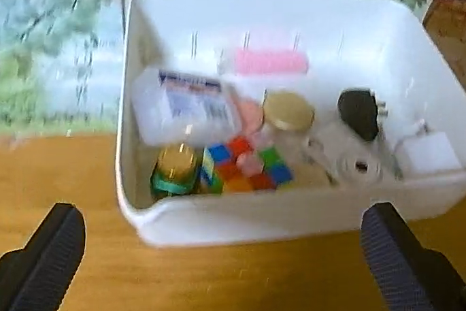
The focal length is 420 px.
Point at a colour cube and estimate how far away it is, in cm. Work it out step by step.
Pixel: (235, 165)
Opposite edges: (201, 165), (284, 162)
Apparent span = √((284 - 201)² + (165 - 162)²) = 83 px
True span ≈ 6.4 cm
Depth = focal length · true span / apparent span = 420 · 6.4 / 83 = 32.4 cm
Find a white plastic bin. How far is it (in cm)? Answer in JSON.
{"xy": [359, 43], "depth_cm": 48.6}
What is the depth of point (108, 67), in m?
0.46
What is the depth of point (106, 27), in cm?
43.7
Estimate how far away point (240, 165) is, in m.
0.32
